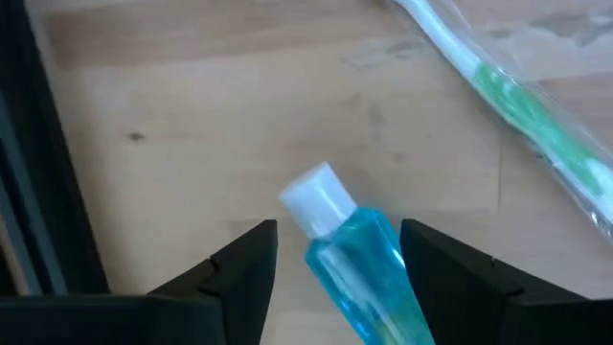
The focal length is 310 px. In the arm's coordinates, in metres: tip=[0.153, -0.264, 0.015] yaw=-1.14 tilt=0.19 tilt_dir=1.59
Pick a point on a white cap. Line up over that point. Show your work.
White cap: at (316, 199)
Spot straight below the gripper: (341, 211)
Offset right in the picture ≈ -0.010 m
Offset up in the picture ≈ 0.005 m
Picture right, in the arm's axes = (cos(yaw), sin(yaw)) = (cos(-1.14), sin(-1.14)) = (0.418, -0.909)
Picture up, in the arm's axes = (-sin(yaw), cos(yaw)) = (0.909, 0.418)
Move = offset right × picture right + offset up × picture up = -0.010 × (0.418, -0.909) + 0.005 × (0.909, 0.418) = (0.000, 0.011) m
Goal = tip + move = (0.153, -0.264) + (0.000, 0.011) = (0.153, -0.253) m
Length of the move = √(0.000² + 0.011²) = 0.011 m
Lined up to begin with (within 0.02 m)? 0.011 < 0.02, so yes
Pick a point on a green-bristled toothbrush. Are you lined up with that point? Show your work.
Green-bristled toothbrush: at (586, 175)
Spot straight below the gripper: (341, 211)
Offset right in the picture ≈ 0.086 m
Offset up in the picture ≈ 0.019 m
Picture right, in the arm's axes = (cos(yaw), sin(yaw)) = (cos(-1.14), sin(-1.14)) = (0.418, -0.909)
Picture up, in the arm's axes = (-sin(yaw), cos(yaw)) = (0.909, 0.418)
Move = offset right × picture right + offset up × picture up = 0.086 × (0.418, -0.909) + 0.019 × (0.909, 0.418) = (0.053, -0.070) m
Goal = tip + move = (0.153, -0.264) + (0.053, -0.070) = (0.206, -0.334) m
Length of the move = √(0.053² + (-0.070)²) = 0.088 m
Lined up (within 0.02 m)? 0.088 ≥ 0.02, so no
